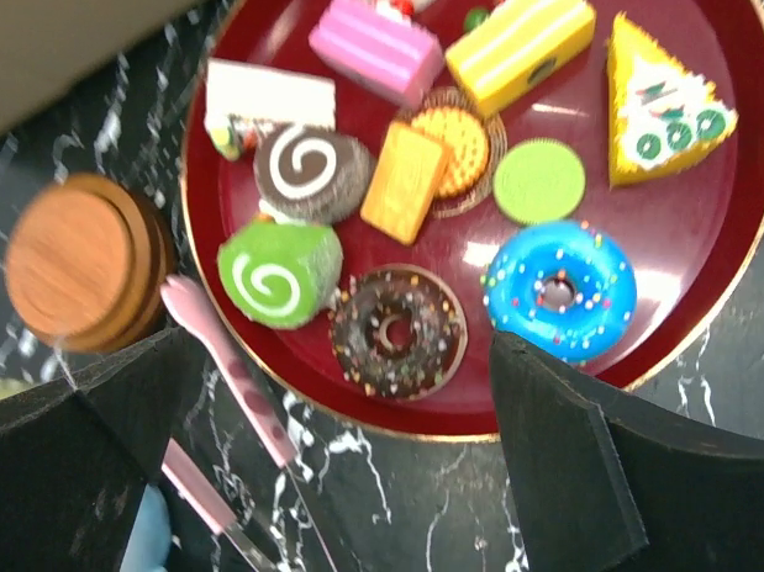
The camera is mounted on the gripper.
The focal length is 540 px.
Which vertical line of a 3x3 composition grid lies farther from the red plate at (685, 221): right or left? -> Left.
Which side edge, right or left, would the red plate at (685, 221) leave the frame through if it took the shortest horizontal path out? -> Right.
